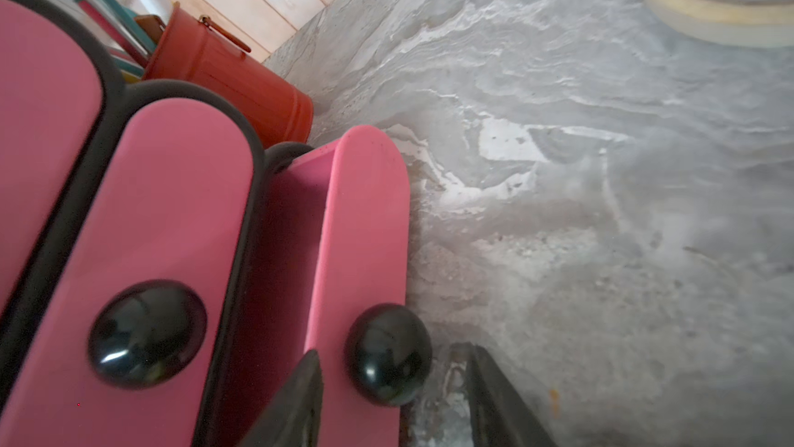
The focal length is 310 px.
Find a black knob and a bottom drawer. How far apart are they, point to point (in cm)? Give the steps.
Black knob: pixel (386, 363), depth ≈ 10.1 cm
Bottom drawer: pixel (360, 230), depth ≈ 13.0 cm
Offset in the image plane ≈ 3.9 cm
Depth offset = 13.0 - 10.1 = 2.9 cm
Total distance = sqrt(offset in the image plane^2 + depth offset^2) = sqrt(3.9^2 + 2.9^2) = 4.9 cm
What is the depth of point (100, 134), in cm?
11.3
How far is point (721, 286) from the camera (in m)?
0.087
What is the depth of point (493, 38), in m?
0.172
